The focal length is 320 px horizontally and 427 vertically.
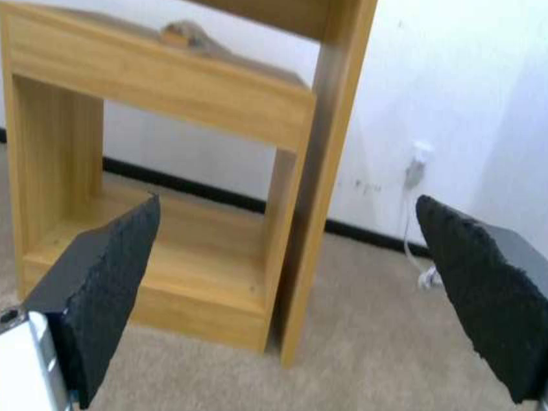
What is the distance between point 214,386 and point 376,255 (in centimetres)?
90.0

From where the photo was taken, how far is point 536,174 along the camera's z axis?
1.304 meters

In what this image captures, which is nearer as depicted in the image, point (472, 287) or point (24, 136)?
point (472, 287)

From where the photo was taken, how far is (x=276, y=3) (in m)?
0.869

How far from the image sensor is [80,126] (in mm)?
844

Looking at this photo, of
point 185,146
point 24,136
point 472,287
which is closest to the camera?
point 472,287

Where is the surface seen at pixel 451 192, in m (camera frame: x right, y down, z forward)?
(0.739, -0.042, 1.330)

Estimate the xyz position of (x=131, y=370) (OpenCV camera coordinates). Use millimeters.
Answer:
(-306, 265, 658)

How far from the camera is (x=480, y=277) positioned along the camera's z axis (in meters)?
0.093

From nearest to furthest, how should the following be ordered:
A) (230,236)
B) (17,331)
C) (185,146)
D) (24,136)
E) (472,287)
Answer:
(17,331) → (472,287) → (24,136) → (230,236) → (185,146)

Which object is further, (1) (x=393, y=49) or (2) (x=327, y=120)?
(1) (x=393, y=49)

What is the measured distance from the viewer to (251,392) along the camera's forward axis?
71.2 centimetres

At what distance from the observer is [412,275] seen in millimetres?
1345

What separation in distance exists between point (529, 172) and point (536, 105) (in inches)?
8.19

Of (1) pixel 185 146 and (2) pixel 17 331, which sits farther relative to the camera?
(1) pixel 185 146

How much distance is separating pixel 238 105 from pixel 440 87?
93.6 centimetres

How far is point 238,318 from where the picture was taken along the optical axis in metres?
0.766

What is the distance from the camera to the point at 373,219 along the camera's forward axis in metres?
1.369

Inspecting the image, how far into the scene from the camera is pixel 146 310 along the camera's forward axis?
0.747 m

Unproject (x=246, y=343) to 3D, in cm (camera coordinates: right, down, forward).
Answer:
(-7.2, 26.2, 78.9)

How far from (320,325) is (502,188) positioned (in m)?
0.952

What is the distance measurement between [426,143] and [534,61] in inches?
16.37

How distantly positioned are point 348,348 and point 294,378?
0.708 feet
